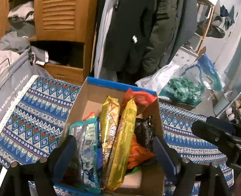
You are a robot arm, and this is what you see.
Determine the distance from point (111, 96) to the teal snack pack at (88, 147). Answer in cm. 21.6 centimetres
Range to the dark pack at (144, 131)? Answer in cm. 27.8 centimetres
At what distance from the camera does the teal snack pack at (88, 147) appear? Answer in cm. 19.9 centimetres
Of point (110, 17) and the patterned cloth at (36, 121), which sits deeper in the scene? point (110, 17)
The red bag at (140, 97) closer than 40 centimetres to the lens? yep
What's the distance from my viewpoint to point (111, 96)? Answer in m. 0.387 metres
